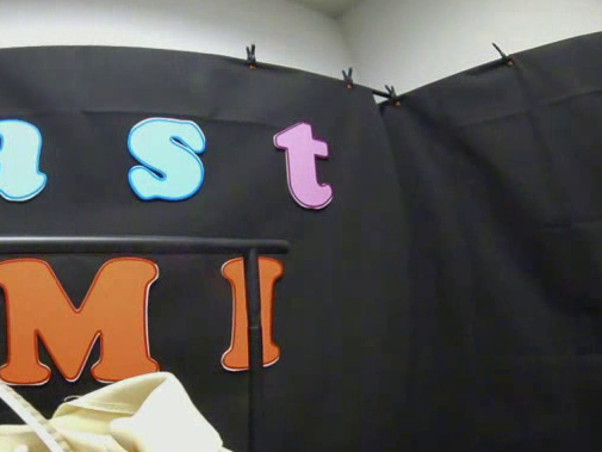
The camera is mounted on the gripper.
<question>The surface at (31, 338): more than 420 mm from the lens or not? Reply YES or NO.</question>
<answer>YES</answer>
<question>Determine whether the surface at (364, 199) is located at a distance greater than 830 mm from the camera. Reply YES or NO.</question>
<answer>YES</answer>
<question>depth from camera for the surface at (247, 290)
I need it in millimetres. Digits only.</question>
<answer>465</answer>
